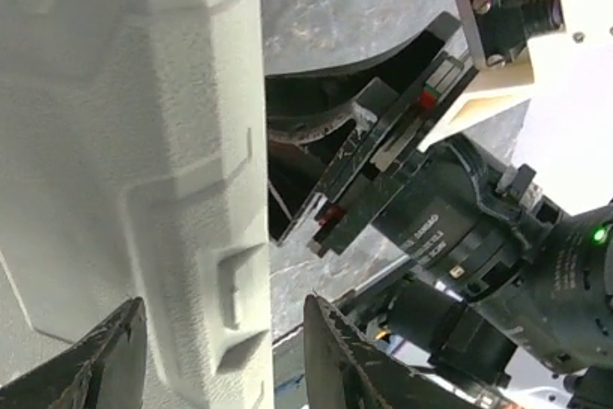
[request] how far in front of the tool tip is the moulded grey plastic case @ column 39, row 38, along the approach
[1] 1.2 inches
[2] 7.0 inches
[3] 2.1 inches
[4] 3.9 inches
[reply] 1
[request] How far laterally do the gripper fingers have to travel to be aligned with the moulded grey plastic case?
[1] 1.5 inches right
[2] 1.5 inches left
[reply] 2
